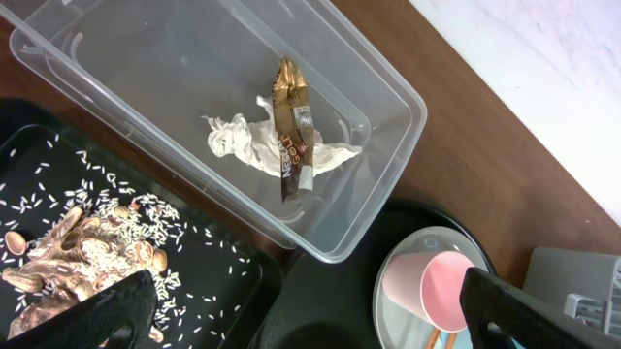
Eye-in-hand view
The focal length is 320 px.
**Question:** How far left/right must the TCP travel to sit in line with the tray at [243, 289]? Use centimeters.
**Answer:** Left 6.8cm.

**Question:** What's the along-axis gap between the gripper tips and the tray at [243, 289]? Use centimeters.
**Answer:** 16.2cm.

